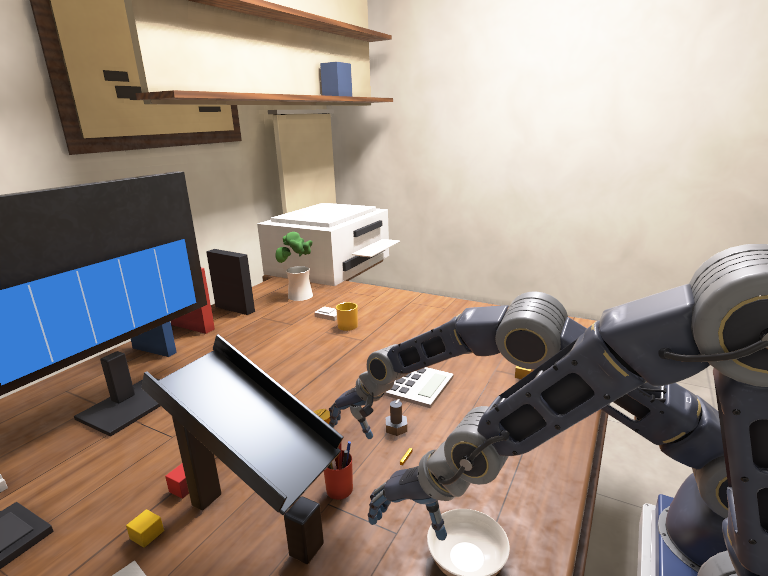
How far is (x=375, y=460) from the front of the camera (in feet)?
3.98

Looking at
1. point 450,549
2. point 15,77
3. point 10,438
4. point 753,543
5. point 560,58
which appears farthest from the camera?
point 560,58

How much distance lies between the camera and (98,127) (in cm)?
254.0

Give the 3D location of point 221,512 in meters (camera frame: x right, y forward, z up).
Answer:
(-0.373, 1.067, -0.516)

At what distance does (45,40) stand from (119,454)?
216.7 centimetres

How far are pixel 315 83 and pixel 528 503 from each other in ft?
9.94

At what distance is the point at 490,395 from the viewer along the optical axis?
147.6cm

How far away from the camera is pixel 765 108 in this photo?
2.90m

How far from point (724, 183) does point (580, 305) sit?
1290 mm

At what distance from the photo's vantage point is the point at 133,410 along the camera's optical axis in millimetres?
1432

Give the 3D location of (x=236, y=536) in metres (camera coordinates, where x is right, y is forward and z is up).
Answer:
(-0.319, 1.004, -0.537)

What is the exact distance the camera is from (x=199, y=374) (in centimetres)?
96.6

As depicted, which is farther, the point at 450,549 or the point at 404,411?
the point at 404,411

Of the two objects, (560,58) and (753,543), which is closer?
(753,543)

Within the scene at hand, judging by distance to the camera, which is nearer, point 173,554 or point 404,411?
point 173,554

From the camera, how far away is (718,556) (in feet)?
1.73

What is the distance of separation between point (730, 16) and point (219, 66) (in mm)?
3061

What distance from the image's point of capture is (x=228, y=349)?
1015mm

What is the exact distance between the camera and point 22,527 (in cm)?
101.2

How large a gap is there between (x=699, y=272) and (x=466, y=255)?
377.9cm

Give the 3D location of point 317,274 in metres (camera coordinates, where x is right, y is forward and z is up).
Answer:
(-0.358, 2.504, 0.073)

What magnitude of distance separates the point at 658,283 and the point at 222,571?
356.1cm

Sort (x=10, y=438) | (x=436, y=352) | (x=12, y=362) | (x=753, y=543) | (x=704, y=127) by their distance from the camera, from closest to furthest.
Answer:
(x=753, y=543)
(x=436, y=352)
(x=12, y=362)
(x=10, y=438)
(x=704, y=127)
